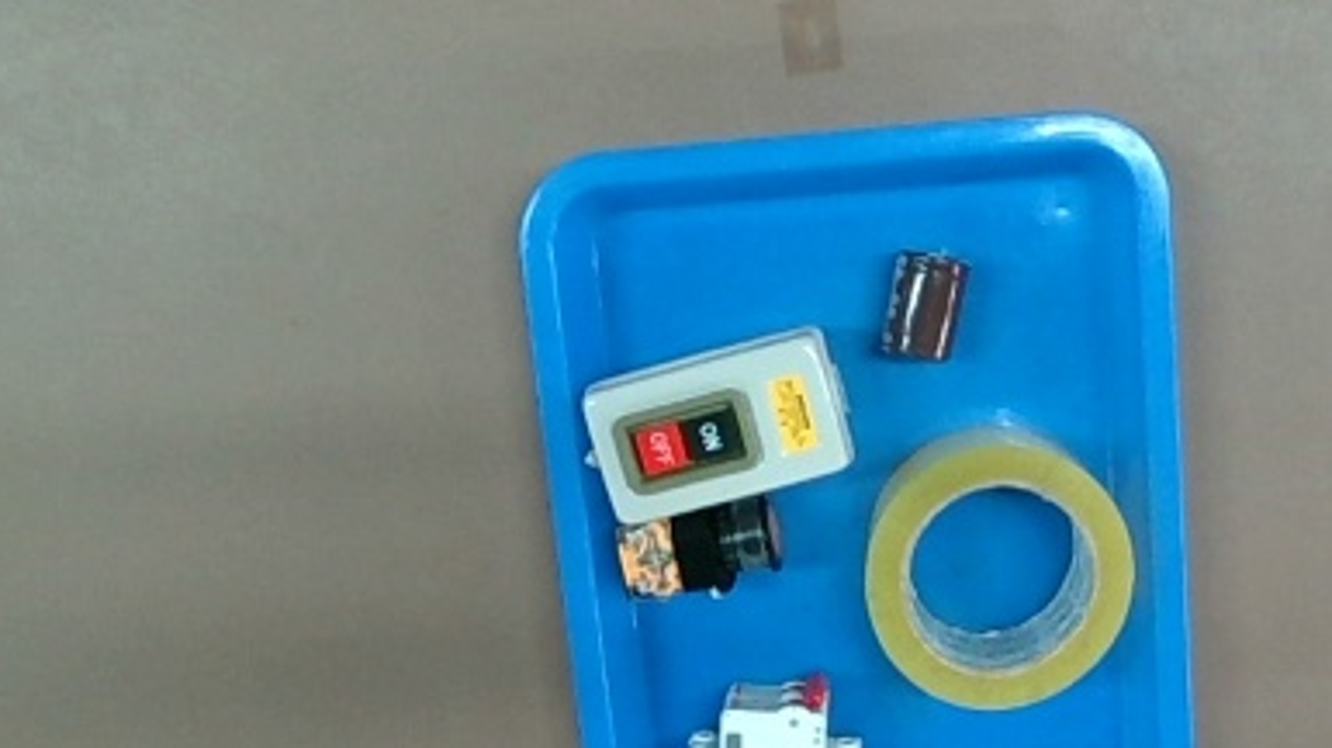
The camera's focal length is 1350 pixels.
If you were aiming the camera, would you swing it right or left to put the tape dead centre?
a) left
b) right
b
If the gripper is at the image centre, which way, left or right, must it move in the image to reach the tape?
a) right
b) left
a
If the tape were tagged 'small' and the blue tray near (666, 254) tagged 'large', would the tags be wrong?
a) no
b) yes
a
